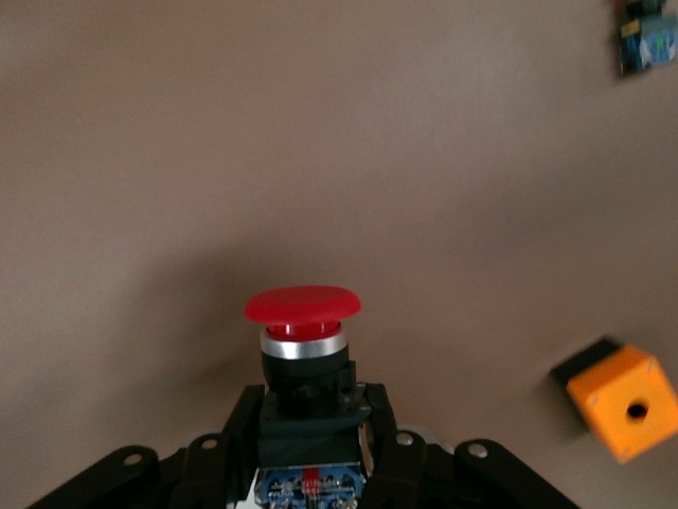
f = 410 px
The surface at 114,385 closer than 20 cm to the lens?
no
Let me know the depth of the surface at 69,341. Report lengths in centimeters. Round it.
40 cm
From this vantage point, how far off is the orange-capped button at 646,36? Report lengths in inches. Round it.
14 in
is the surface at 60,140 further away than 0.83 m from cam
no
